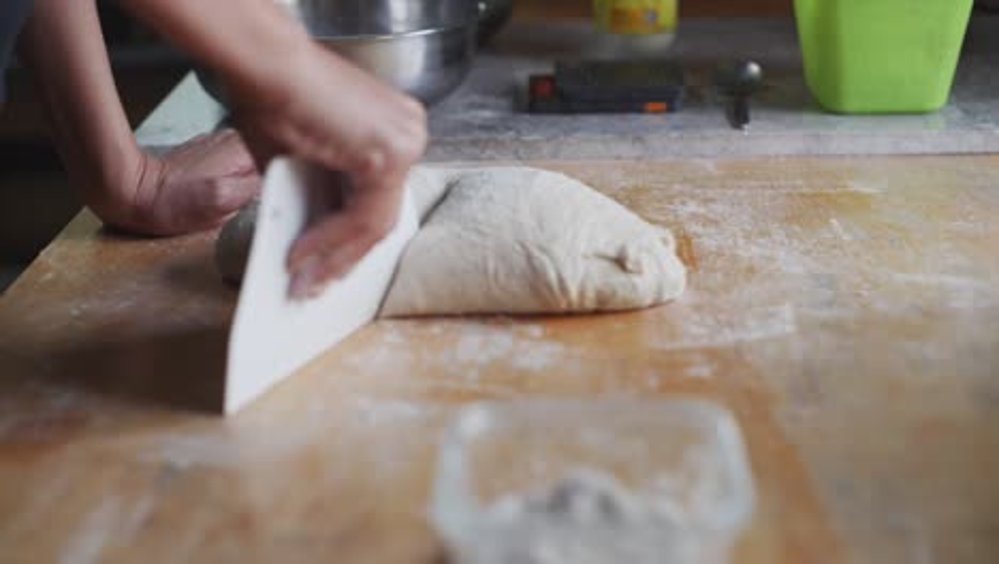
Query: how long is the thing, the large dough lump at x=515, y=248
(Unit: centimetres)
Result: About 26.8cm
Query: Before I go further, how long is the white plastic dough scraper? (Unit: centimetres)
Result: About 13.8cm
Query: i need the depth for the white plastic dough scraper
(Unit: centimetres)
Result: About 101.6cm
Query: From where this photo was taken, how far away is the large dough lump at x=515, y=248? (Unit: centimetres)
Result: About 111.0cm
